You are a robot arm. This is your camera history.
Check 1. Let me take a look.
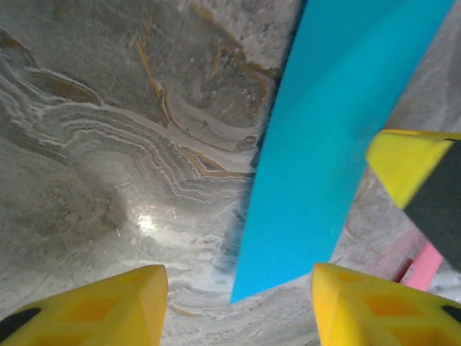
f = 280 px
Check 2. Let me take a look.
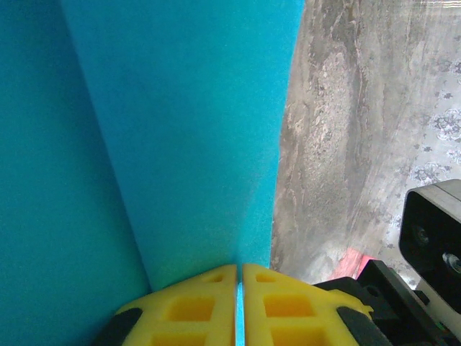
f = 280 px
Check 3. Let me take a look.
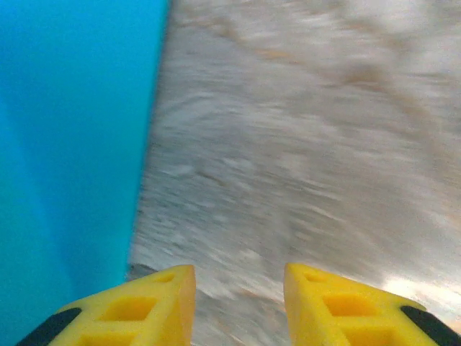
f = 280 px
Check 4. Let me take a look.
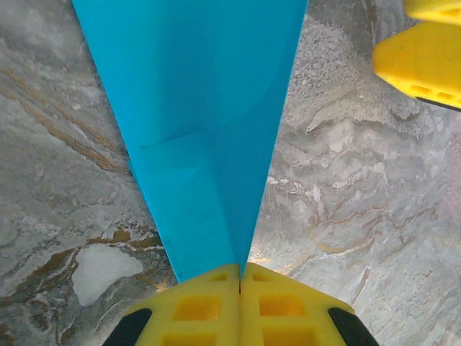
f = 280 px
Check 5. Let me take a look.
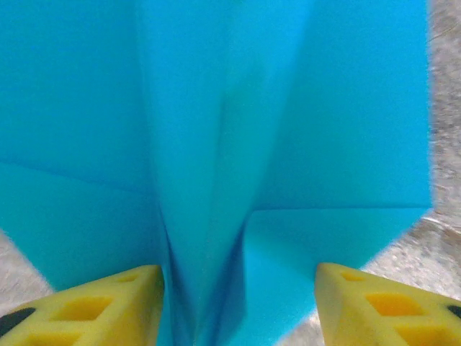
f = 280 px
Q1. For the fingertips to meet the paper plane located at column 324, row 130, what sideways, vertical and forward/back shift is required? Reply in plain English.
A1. To get to the paper plane located at column 324, row 130: 2.9 centimeters to the right, 4.4 centimeters up and 2.4 centimeters forward.

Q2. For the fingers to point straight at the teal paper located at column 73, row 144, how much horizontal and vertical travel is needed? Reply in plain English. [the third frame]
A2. 6.6 centimeters to the left and 3.4 centimeters up, then it's aligned.

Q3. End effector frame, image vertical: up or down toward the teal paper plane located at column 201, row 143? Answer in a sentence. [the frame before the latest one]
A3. It has to go up to point at the teal paper plane located at column 201, row 143.

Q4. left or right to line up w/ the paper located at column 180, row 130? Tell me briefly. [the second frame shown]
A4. From what I can see, left.

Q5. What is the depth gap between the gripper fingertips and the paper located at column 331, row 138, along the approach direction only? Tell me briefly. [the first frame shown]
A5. Roughly 6.9 centimeters ahead of the tips.

